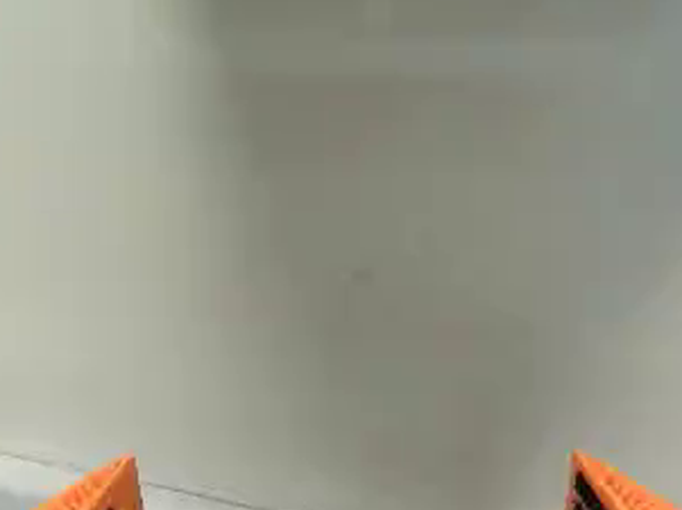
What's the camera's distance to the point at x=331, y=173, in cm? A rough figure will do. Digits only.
28
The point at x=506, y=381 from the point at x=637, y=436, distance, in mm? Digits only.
80
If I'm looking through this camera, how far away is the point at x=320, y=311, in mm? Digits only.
314
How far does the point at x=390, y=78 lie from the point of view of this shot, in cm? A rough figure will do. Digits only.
26
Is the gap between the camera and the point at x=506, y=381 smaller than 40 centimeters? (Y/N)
Y
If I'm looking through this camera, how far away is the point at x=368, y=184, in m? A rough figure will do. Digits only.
0.28
